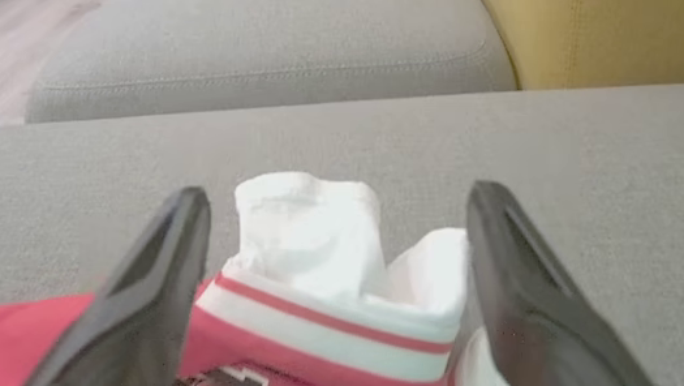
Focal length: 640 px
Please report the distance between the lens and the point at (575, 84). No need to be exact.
The camera is 25 in from the point at (575, 84).

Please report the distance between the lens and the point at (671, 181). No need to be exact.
The camera is 15 in from the point at (671, 181).

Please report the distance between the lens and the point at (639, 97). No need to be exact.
The camera is 19 in from the point at (639, 97).

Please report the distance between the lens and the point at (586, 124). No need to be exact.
The camera is 17 in from the point at (586, 124).

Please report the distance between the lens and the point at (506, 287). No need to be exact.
The camera is 3 in from the point at (506, 287).

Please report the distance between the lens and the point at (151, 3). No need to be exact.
The camera is 32 in from the point at (151, 3).

